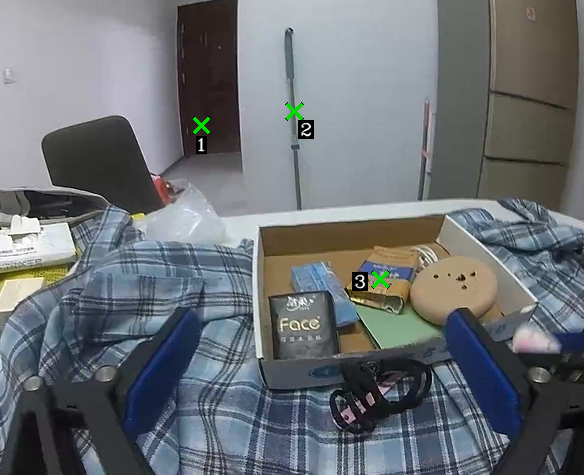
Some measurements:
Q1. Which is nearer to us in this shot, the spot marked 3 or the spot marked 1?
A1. spot marked 3

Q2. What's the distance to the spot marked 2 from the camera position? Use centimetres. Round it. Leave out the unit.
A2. 126

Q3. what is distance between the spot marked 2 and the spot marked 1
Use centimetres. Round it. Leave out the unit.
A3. 293

